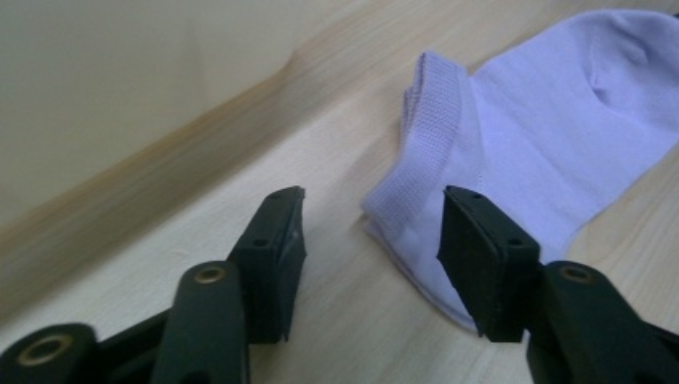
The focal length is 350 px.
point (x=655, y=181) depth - 17.1 cm
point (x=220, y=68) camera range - 11.2 cm
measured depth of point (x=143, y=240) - 10.9 cm
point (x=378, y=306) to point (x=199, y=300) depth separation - 5.6 cm
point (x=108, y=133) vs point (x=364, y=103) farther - point (x=364, y=103)
